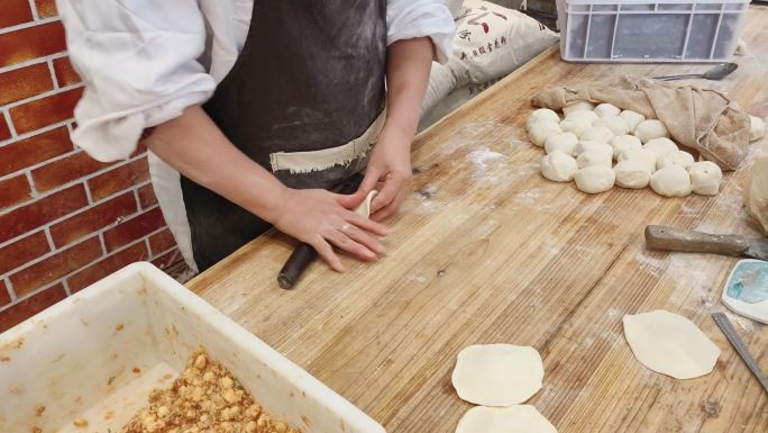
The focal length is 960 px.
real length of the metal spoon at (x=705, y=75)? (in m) 0.19 metres end to end.
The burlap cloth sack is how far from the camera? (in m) Maybe 1.91 metres.
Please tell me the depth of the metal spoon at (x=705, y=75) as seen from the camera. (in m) It's about 2.13 metres away.
